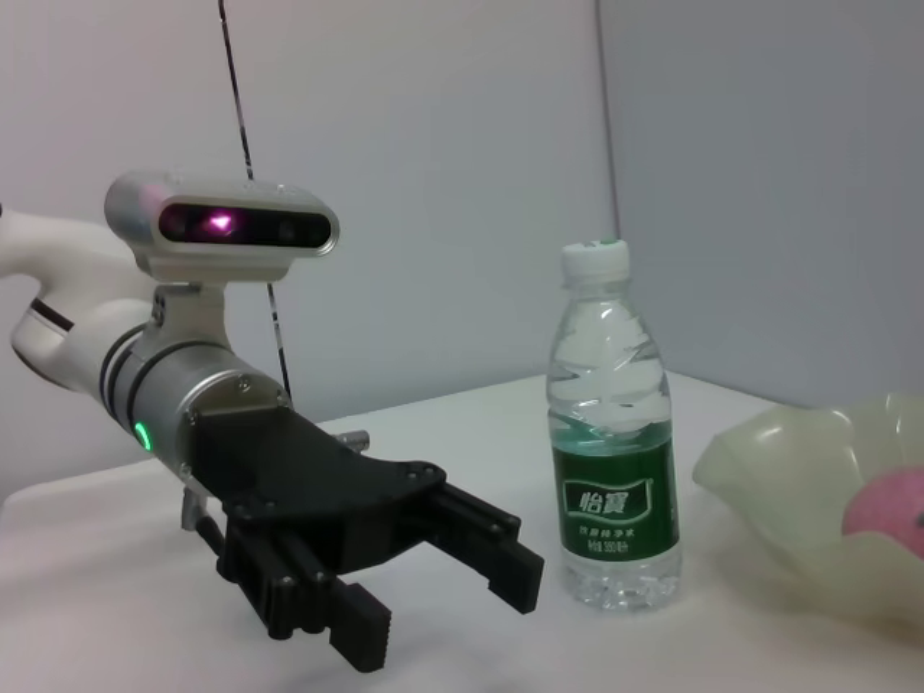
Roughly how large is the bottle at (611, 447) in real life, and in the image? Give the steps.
Actual size ~ 17.9 cm
Edges: (597, 243), (623, 612)
Size in pixels = sqrt((623 - 597)**2 + (612 - 243)**2) = 370 px
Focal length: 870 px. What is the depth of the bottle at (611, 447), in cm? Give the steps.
Depth = focal length * actual size / size in pixels = 870 * 17.9 / 370 = 42.1 cm
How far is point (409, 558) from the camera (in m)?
0.515
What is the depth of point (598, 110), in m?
0.880
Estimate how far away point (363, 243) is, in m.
0.843
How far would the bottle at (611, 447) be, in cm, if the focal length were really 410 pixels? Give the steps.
Depth = focal length * actual size / size in pixels = 410 * 17.9 / 370 = 19.8 cm
